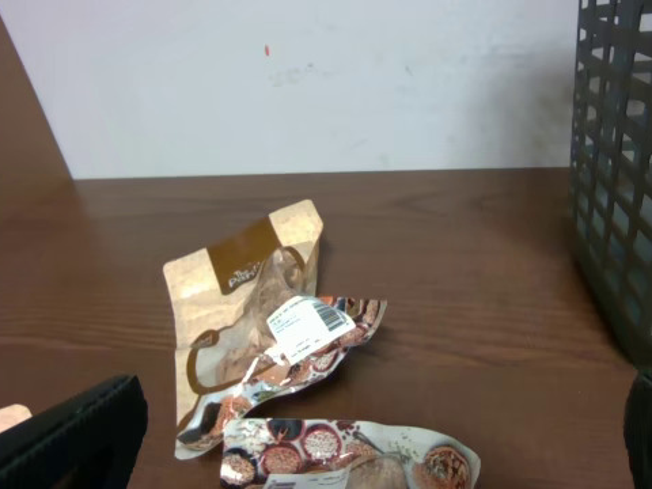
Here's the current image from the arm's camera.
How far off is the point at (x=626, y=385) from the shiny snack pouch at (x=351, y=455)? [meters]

0.193

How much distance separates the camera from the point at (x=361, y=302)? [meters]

0.312

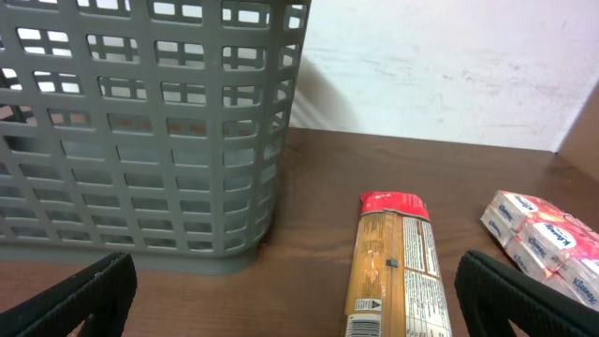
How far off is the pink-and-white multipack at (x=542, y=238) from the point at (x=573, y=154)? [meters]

0.430

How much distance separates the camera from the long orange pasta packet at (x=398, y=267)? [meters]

0.279

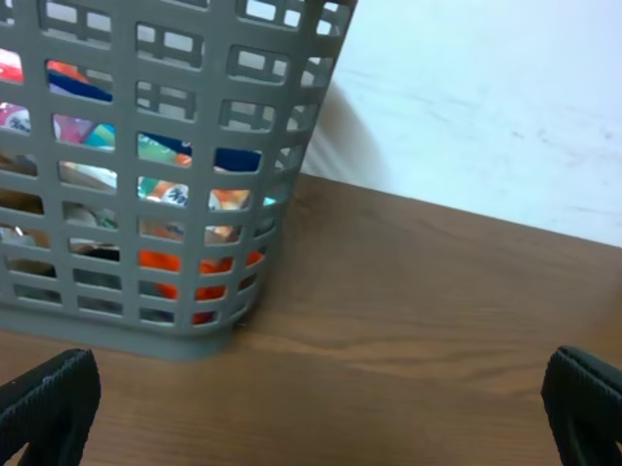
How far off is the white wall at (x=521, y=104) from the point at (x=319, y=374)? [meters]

0.461

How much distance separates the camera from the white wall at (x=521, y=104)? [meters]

0.553

